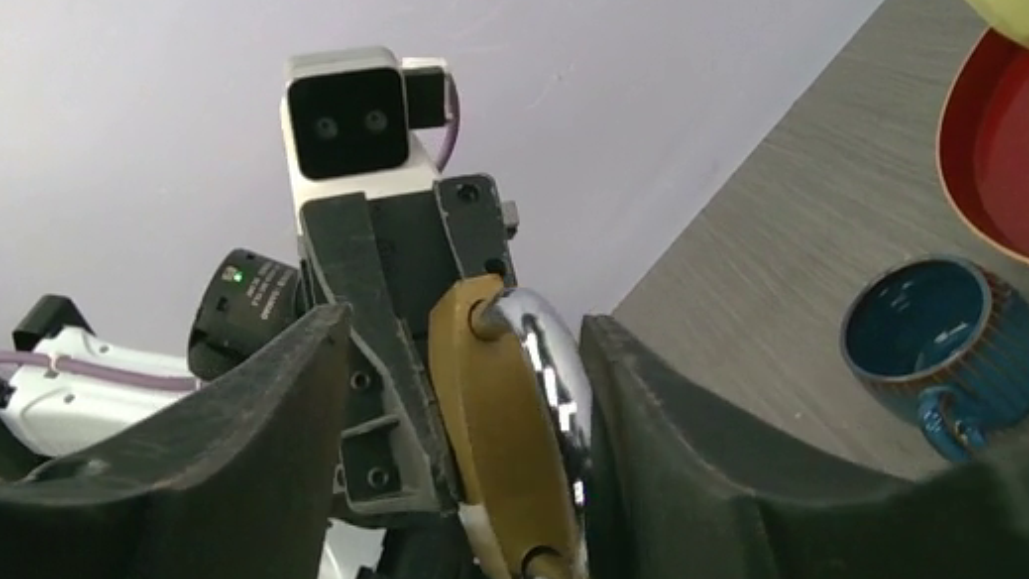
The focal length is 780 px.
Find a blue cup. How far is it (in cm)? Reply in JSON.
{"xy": [914, 338], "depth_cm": 41.9}
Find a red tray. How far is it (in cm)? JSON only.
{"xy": [1020, 155], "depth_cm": 46.3}
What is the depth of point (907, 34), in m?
0.626
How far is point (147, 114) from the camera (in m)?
0.713
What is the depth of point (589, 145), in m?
0.770
